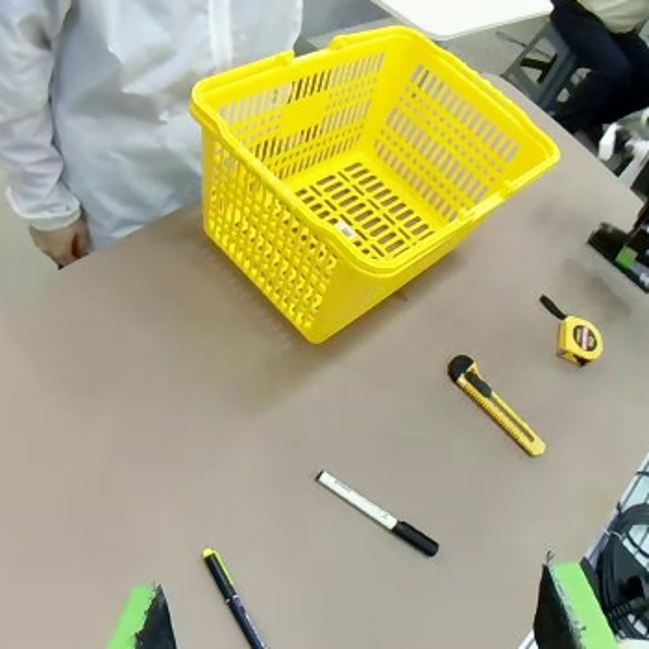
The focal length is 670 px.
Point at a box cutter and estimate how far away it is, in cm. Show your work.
Position in the image: (498, 405)
Edge pixels: (451, 360), (543, 451)
Span in the image = sqrt((543 - 451)^2 + (451 - 360)^2) = 129 px
Real span: about 14.7 cm
Depth = focal length * real span / span in the image = 670 * 14.7 / 129 = 76.3 cm
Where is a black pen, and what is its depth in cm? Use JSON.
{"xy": [241, 616], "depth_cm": 54.8}
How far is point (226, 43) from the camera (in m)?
0.729
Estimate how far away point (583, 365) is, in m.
0.807
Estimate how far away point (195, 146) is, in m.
0.805
